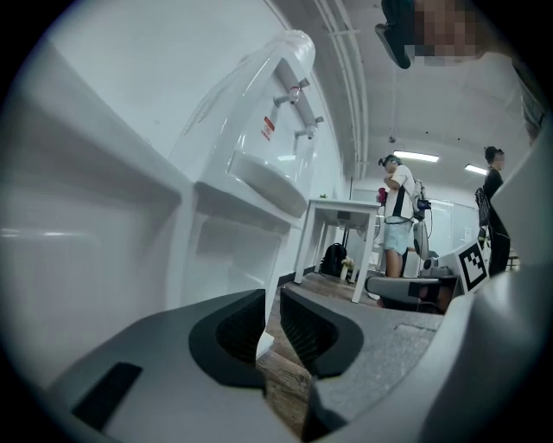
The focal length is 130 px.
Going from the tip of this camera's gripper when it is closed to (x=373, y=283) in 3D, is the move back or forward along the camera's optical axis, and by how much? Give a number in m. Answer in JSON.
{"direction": "forward", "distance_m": 0.040}

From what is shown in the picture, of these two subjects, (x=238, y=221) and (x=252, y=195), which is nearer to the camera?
(x=252, y=195)

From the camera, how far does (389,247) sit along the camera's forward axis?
1018 mm

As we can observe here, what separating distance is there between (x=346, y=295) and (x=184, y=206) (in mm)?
1282

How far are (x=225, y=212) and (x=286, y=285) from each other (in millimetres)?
965

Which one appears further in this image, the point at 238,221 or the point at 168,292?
the point at 238,221

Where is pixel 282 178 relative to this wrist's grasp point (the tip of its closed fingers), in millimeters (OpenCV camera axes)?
(-1, -113, 67)

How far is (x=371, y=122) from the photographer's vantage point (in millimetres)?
2546

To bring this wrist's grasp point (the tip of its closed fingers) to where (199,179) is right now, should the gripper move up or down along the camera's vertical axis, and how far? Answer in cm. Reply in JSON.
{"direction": "up", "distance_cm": 9.5}

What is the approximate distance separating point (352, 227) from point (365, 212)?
0.64 m

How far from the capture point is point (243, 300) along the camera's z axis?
0.270 feet

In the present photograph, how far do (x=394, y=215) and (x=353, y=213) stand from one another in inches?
21.29

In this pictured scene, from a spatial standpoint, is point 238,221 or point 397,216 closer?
point 238,221

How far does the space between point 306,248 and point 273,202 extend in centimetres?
98.8

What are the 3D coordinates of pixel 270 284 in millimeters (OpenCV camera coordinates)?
(-19, 172, 332)

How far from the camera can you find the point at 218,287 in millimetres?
368

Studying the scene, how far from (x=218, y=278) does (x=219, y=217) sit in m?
0.28

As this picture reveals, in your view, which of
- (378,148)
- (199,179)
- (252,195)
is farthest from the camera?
(378,148)

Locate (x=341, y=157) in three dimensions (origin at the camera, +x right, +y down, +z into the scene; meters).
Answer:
(1.677, -1.659, 2.956)

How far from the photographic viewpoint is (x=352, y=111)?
1723mm

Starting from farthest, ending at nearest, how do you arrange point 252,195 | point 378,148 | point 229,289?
1. point 378,148
2. point 229,289
3. point 252,195

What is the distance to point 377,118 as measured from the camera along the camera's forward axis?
2.35 meters

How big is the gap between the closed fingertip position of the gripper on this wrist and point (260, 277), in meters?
0.27

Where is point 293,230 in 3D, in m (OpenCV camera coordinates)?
(0.127, 0.074, 0.995)

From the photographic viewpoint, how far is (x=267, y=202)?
7.71 inches

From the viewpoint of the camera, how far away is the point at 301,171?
0.35 m

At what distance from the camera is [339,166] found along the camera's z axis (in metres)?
2.68
